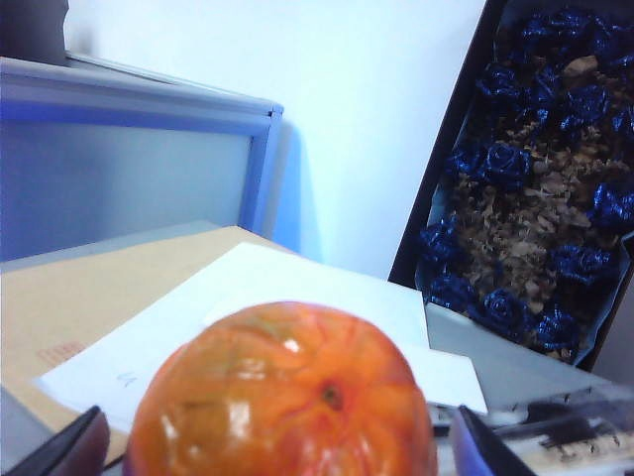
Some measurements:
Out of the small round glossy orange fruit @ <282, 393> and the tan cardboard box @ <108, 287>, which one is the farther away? The tan cardboard box, it's more distant.
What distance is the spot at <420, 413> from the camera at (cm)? 11.2 cm, roughly.
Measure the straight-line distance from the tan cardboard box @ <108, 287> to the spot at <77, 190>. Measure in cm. Roughly 25.4 cm in a straight line.
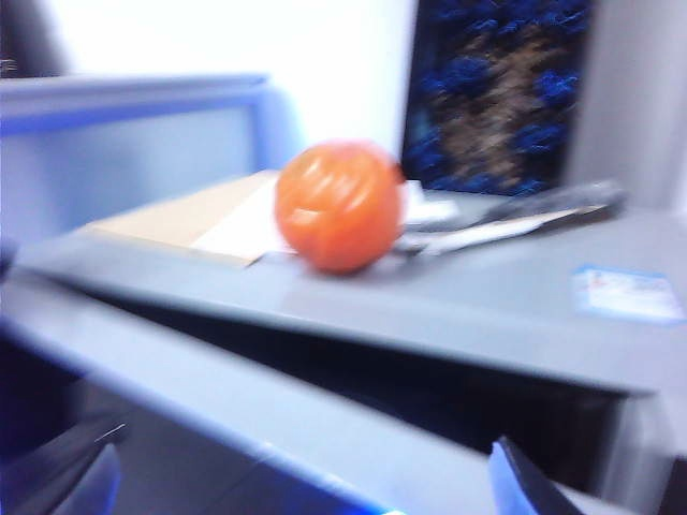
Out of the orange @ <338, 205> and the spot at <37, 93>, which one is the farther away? The spot at <37, 93>, it's more distant.
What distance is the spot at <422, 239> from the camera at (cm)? 32.9 cm, roughly.
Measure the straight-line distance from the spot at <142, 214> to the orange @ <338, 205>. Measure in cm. Roughly 21.8 cm in a straight line.
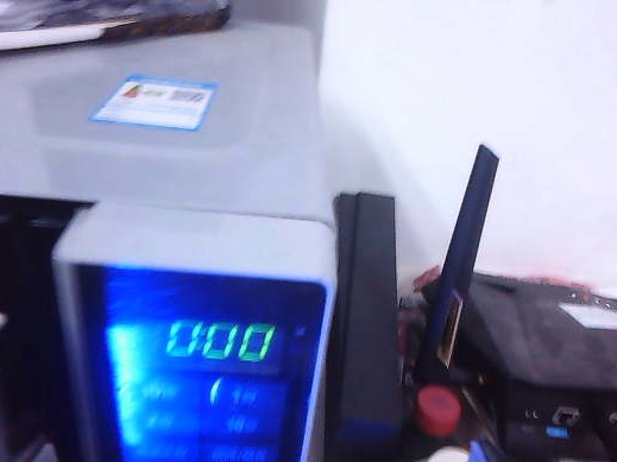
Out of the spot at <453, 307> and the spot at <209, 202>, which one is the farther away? The spot at <453, 307>, it's more distant.
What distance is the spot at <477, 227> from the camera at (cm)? 38.6 cm, roughly.
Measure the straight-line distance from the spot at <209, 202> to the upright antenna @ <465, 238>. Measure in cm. Roughly 24.6 cm in a straight line.
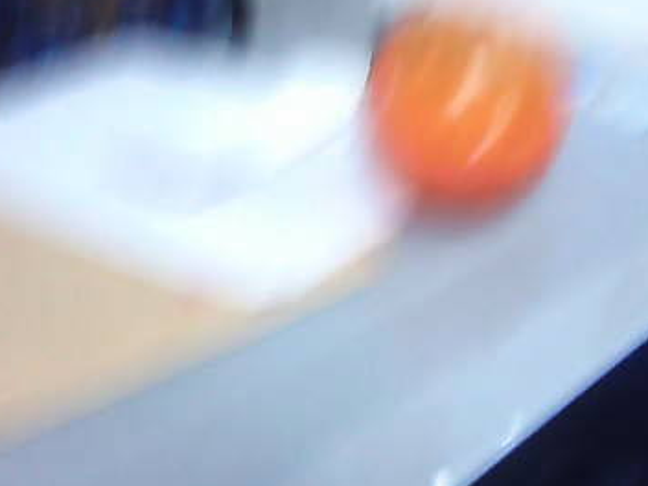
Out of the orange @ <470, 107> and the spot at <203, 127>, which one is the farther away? The spot at <203, 127>, it's more distant.
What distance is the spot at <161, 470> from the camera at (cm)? 20.7 cm, roughly.
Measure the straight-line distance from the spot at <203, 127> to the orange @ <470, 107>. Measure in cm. Roughly 13.3 cm in a straight line.
